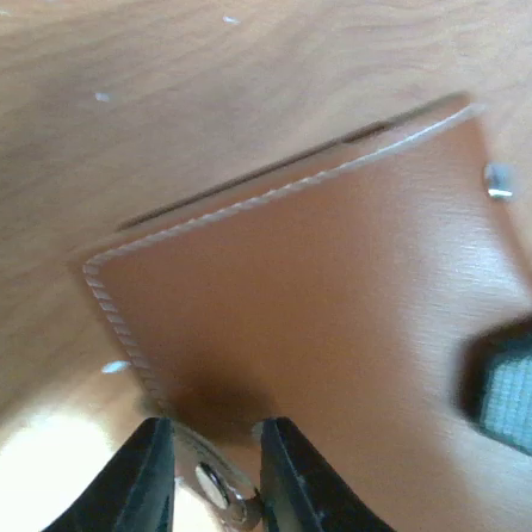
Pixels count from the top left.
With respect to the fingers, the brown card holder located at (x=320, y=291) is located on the right.
